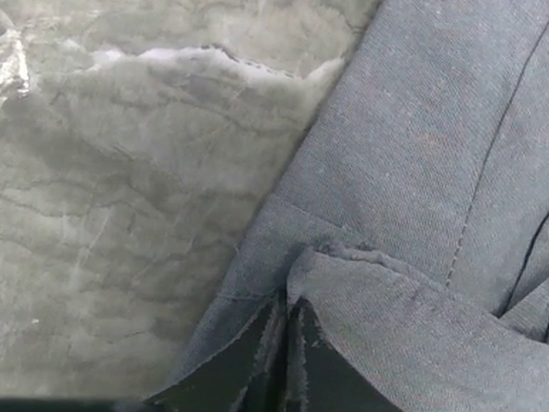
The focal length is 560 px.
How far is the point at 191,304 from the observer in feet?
0.479

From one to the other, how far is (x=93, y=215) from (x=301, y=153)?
5.4cm

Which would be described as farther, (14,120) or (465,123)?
(465,123)

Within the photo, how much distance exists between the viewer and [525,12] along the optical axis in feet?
0.529

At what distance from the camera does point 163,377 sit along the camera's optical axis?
14.6 centimetres

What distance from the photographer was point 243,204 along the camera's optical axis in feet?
0.481

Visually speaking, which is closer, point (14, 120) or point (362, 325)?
point (14, 120)

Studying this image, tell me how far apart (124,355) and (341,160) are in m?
0.076

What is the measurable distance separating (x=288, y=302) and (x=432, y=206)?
0.171 ft

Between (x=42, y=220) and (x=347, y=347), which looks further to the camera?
(x=347, y=347)

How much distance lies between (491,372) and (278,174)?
90 mm

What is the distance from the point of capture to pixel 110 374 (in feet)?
0.465

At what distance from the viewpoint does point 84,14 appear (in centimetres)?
12.9

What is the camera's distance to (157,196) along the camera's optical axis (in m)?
0.140

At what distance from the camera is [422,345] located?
0.160 metres

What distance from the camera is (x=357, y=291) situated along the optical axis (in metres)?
0.153

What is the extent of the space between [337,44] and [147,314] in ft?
0.281

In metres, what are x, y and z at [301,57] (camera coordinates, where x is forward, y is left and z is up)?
(0.146, -0.007, 0.038)

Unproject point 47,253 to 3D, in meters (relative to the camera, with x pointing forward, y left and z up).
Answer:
(0.133, 0.053, -0.011)

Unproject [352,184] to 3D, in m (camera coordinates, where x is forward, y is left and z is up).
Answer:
(0.153, -0.022, 0.006)

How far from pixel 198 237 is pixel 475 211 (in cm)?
8.1
